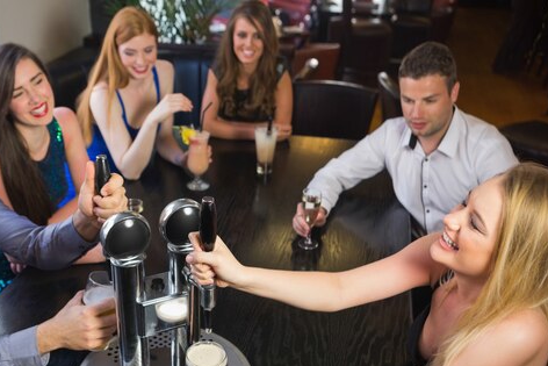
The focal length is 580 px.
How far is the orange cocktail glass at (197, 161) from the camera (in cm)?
212.9
